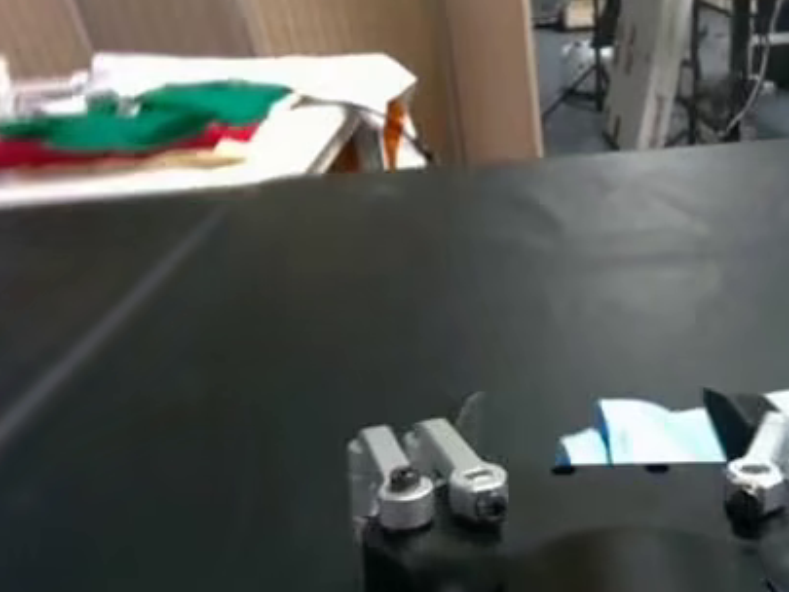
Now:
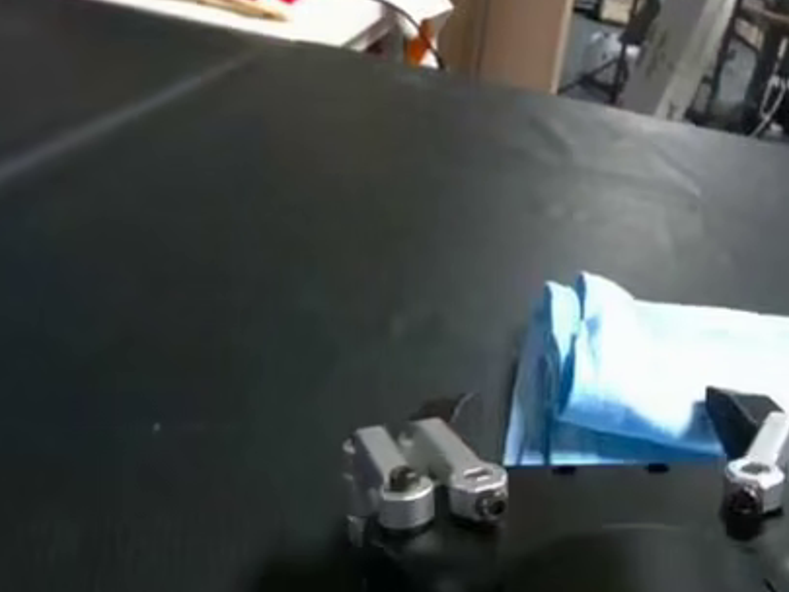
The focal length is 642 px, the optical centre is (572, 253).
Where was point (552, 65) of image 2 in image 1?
[530, 108]
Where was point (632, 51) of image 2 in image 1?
[606, 53]
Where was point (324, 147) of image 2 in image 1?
[306, 303]
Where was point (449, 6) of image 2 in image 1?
[411, 79]
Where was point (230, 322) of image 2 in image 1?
[237, 569]
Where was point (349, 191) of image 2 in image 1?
[340, 352]
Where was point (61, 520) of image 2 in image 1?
out of view
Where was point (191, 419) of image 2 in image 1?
out of view
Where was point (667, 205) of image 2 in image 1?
[675, 256]
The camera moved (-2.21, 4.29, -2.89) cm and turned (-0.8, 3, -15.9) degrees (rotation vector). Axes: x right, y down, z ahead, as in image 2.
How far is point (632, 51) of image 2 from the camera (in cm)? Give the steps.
Same point in image 1: (606, 53)
Lens distortion: small
Corrected for the turn = (606, 53) rotated by (0.8, -3, 15.9) degrees = (628, 56)
Shift in y = 56 − 51 = 5 px, too small to triangulate
Depth by eye ≈ 366.2 cm
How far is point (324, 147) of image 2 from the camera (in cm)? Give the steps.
Same point in image 1: (306, 303)
Lens distortion: small
Corrected for the turn = (306, 303) rotated by (0.8, -3, 15.9) degrees = (264, 214)
Shift in y = 214 − 147 = 67 px
Pixels from centre = 214 − 253 = -39 px
Depth = (focal length × move down − pixels from centre × move ahead) / shift = (642 × 4.29 − (-39) × (-2.89)) / 67 = (2754.18 − 112.71) / 67 = 2641.47 / 67 = 39.4 cm
